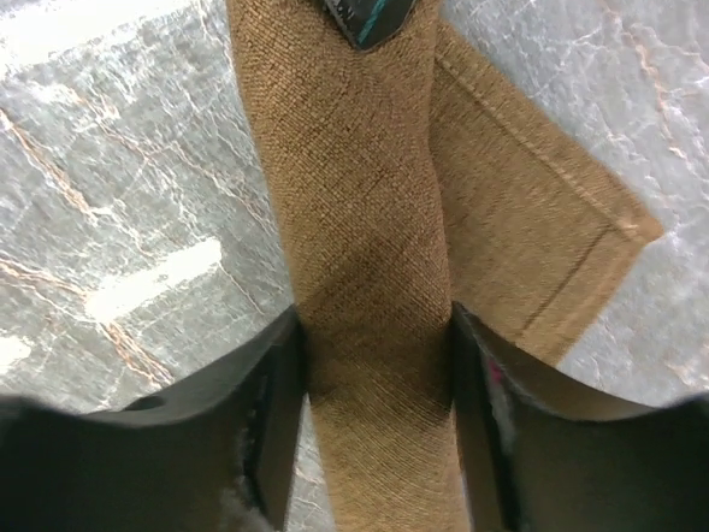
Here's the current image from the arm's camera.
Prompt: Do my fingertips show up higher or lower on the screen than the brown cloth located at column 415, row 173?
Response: Lower

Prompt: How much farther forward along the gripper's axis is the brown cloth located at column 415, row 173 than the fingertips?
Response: Roughly 11 millimetres

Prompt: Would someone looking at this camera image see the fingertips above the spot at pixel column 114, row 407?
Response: Yes

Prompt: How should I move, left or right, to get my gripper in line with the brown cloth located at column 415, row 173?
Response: Right

